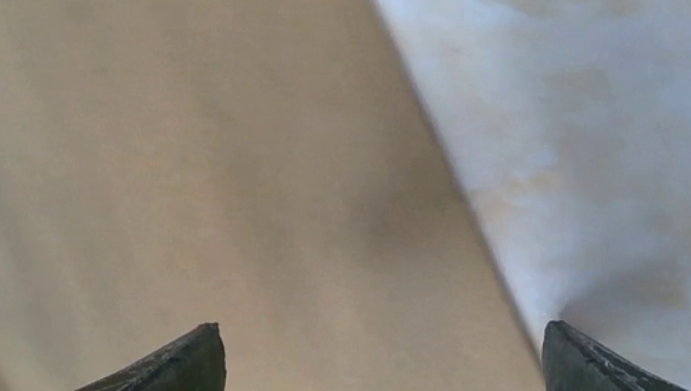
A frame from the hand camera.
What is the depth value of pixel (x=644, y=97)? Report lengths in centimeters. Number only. 11.8
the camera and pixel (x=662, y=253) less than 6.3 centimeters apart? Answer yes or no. no
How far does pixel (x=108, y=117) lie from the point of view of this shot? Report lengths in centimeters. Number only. 21.4
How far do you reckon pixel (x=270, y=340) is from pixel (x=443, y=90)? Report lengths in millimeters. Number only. 108
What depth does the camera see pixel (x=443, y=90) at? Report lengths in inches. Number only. 5.6
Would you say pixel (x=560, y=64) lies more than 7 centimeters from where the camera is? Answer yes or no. yes
